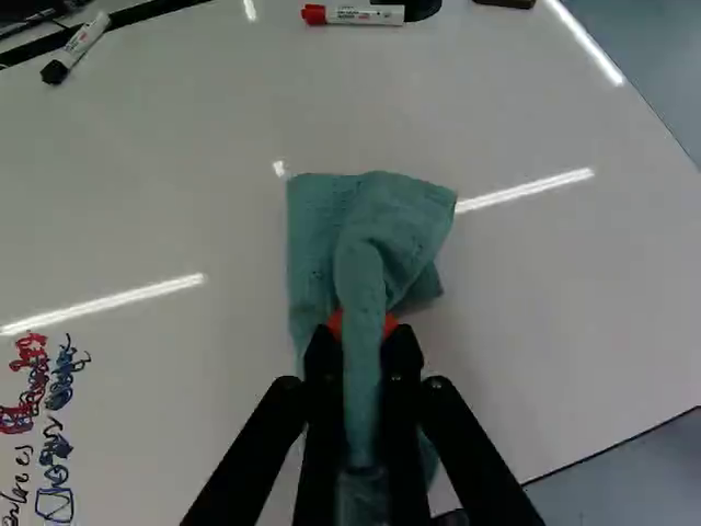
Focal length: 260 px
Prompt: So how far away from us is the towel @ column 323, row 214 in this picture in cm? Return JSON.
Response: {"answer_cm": 17.6}

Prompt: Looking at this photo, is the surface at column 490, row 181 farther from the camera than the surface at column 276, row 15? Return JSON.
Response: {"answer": false}

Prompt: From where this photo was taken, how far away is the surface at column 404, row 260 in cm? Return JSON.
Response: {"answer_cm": 14.5}

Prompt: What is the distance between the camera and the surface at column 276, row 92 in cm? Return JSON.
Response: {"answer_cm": 28.2}

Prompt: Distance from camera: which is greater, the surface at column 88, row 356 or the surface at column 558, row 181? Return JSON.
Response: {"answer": "surface at column 558, row 181"}

